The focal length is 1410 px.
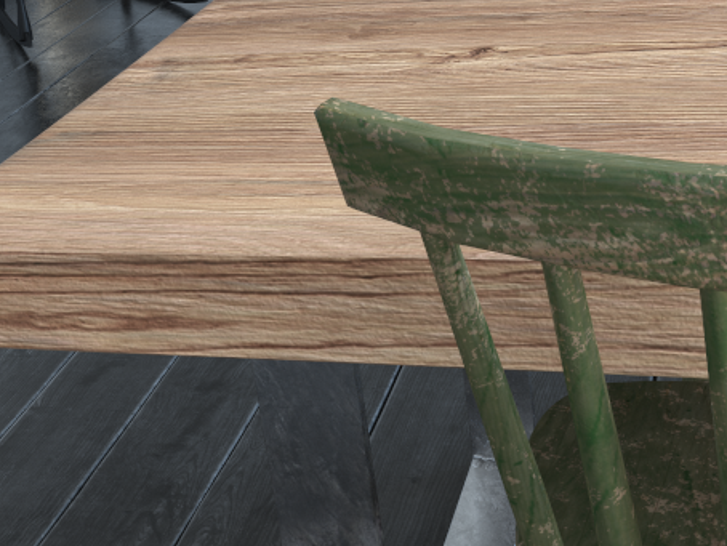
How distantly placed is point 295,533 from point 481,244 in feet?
1.99

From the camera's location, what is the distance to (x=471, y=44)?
1020 millimetres

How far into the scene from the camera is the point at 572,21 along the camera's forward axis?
3.41 ft

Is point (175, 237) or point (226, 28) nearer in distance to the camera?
point (175, 237)

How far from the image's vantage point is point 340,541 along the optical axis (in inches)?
44.8

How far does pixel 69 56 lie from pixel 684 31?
2.89 m

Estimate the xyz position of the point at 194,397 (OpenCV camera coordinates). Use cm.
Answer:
(-24, 17, 204)

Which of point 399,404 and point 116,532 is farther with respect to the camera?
point 399,404

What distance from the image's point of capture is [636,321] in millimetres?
690

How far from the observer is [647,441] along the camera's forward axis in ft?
3.39

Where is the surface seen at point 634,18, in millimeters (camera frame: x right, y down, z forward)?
(199, -185, 1027)

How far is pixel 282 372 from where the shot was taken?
1.08 metres

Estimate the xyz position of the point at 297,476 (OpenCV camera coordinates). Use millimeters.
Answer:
(-52, 153, 1120)

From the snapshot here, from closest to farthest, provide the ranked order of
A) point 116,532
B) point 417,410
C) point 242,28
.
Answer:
1. point 242,28
2. point 116,532
3. point 417,410

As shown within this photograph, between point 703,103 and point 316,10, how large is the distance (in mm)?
405

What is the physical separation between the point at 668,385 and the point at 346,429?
0.24m

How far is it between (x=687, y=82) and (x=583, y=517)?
29 centimetres

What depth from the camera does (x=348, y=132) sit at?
592 millimetres

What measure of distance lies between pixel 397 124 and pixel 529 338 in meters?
0.17

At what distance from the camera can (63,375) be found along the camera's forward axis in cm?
214

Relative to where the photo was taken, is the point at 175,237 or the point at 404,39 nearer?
the point at 175,237

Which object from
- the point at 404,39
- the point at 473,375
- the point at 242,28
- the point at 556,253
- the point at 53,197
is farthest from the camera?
the point at 242,28

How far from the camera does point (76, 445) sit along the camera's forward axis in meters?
1.96
